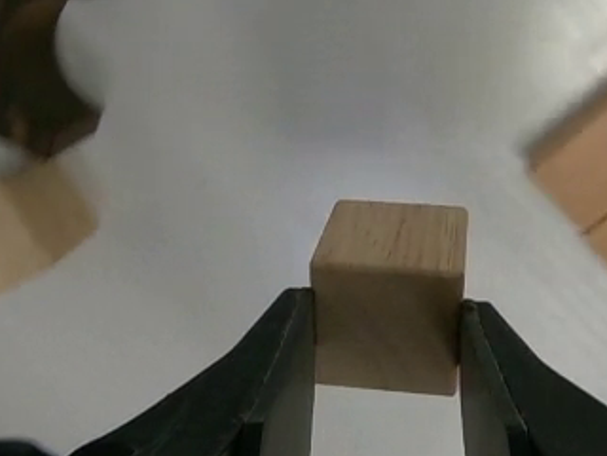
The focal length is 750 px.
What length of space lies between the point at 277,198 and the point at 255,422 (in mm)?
158

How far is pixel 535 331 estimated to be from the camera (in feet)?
0.774

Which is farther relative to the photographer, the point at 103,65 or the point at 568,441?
the point at 103,65

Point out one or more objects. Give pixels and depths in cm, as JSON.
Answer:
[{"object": "tan cube", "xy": [389, 289], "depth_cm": 14.0}]

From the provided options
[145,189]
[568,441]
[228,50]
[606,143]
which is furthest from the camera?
[145,189]

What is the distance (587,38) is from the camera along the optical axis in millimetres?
196

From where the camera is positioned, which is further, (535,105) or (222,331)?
(222,331)

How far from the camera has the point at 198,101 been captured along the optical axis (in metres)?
0.232

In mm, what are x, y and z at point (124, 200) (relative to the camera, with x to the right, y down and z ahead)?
(-57, -9, 252)

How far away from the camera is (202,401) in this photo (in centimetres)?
9.2

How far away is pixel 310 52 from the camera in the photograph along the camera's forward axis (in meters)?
0.217

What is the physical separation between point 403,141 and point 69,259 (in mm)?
123

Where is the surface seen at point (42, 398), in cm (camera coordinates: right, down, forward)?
(-9.6, 6.3, 29.4)

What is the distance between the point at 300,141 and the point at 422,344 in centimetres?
10.1

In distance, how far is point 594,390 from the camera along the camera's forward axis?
0.786 feet

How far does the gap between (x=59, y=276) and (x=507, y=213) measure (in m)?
0.154

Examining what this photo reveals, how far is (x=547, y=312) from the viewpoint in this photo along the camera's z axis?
0.232m

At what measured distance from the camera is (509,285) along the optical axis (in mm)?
232
